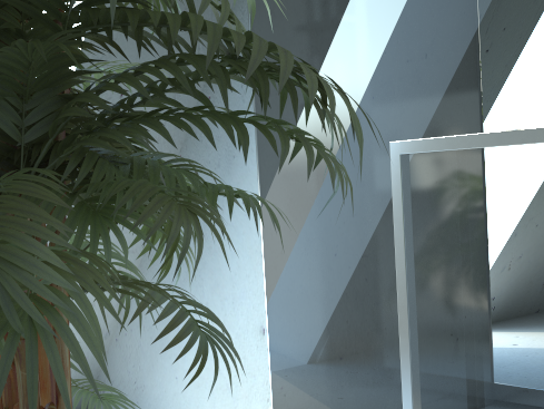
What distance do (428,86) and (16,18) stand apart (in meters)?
1.17

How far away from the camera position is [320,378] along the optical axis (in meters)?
2.57

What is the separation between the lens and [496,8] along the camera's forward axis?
212cm

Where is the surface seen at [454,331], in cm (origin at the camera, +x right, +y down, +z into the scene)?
(41, 29, 224)

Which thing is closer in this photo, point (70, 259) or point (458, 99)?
point (70, 259)

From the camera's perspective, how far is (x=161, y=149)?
2916 millimetres

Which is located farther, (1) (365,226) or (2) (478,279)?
(1) (365,226)

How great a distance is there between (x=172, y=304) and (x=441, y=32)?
1.06m

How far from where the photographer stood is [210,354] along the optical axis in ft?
9.56

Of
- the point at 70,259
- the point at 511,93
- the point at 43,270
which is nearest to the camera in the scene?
the point at 43,270

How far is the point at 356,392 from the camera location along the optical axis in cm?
248

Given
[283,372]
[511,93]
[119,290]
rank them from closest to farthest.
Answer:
[119,290] < [511,93] < [283,372]

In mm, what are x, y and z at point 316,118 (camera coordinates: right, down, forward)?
(111, -216, 2529)

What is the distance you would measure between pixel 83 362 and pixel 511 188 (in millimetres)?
1442

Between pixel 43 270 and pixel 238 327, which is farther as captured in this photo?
pixel 238 327

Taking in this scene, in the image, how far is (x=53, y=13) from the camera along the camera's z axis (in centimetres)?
120

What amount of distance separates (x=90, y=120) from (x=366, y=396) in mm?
1504

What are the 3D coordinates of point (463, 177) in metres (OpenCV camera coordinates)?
(0.42, -0.06, 2.20)

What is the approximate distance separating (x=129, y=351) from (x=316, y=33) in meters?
1.31

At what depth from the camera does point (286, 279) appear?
8.69ft

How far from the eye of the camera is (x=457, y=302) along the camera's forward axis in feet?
7.32

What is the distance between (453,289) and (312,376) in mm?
534

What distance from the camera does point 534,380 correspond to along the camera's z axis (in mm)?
2097
